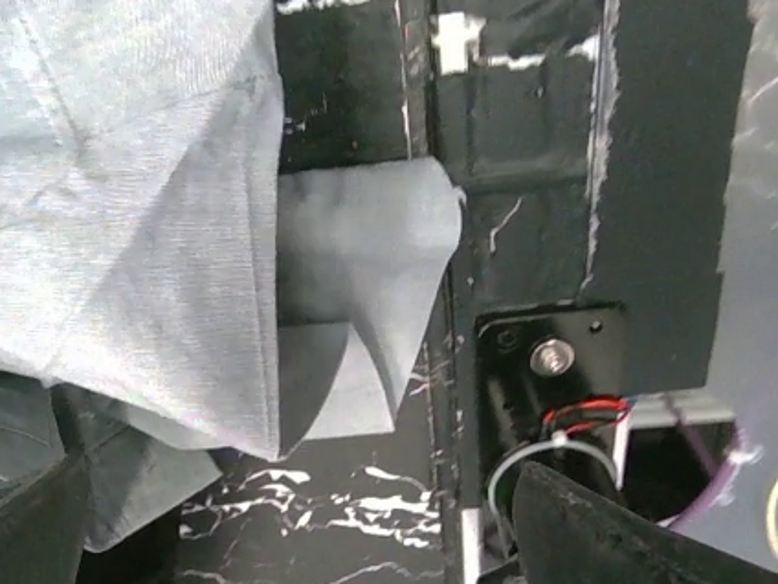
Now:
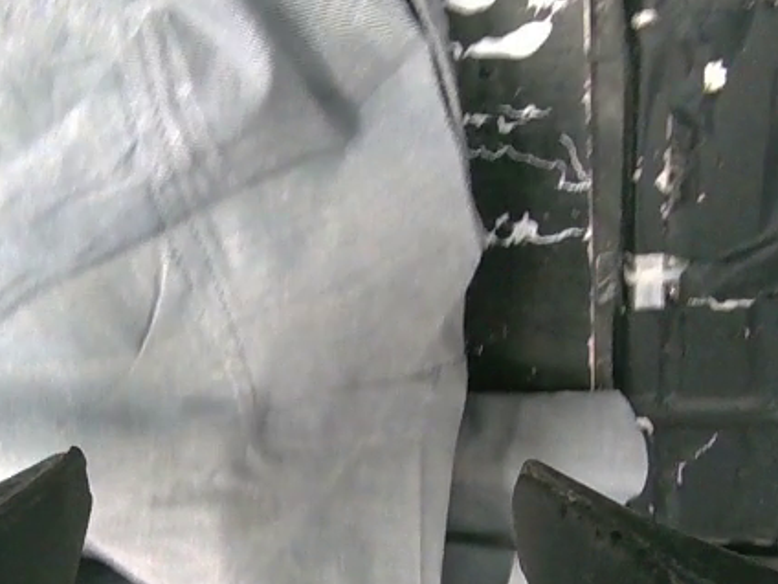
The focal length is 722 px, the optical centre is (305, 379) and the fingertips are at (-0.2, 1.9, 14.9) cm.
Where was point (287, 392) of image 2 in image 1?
[105, 119]
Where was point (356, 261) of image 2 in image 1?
out of view
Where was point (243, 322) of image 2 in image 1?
[53, 59]
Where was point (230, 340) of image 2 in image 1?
[42, 79]
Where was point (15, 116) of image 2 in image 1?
out of view
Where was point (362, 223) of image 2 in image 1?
out of view
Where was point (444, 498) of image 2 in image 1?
[271, 217]
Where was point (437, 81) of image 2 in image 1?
out of view
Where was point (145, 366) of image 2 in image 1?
out of view
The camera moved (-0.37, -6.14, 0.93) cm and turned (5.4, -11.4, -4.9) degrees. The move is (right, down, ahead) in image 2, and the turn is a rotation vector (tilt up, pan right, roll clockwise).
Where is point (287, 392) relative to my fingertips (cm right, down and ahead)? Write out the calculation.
In image 1: (105, 119)
Lens distortion: small
With the camera's turn undone = (105, 119) rotated by (-5.4, 11.4, 4.9) degrees = (275, 191)
Parallax in y = 191 - 392 = -201 px
Pixels from centre = 191 - 379 = -188 px
Depth = (focal length * move down - pixels from centre * move ahead) / parallax = (722 * (-6.14) - (-188) * 0.93) / (-201) = (-4433.08 - (-174.84)) / (-201) = -4258.24 / (-201) = 21.2 cm
Right of the camera = (x - centre x) * depth / focal length = (287 - 305) * 21.2 / 722 = -0.5 cm
Down from the camera = (y - centre y) * depth / focal length = (392 - 379) * 21.2 / 722 = 0.4 cm
Offset = (right, down, depth) - fingertips = (-0.5, 0.4, 21.2) - (-0.2, 1.9, 14.9) = (-0.3, -1.5, 6.3) cm
Would the fingertips close on that exact spot? no
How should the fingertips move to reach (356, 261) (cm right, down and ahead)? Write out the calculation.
In image 1: out of view, so can't triangulate
Depth by eye: about 21.4 cm
Right of the camera = (x - centre x) * depth / focal length = (356 - 305) * 21.4 / 722 = 1.5 cm
Down from the camera = (y - centre y) * depth / focal length = (261 - 379) * 21.4 / 722 = -3.5 cm
Offset = (right, down, depth) - fingertips = (1.5, -3.5, 21.4) - (-0.2, 1.9, 14.9) = (1.7, -5.4, 6.5) cm
Would the fingertips close on that exact spot? no
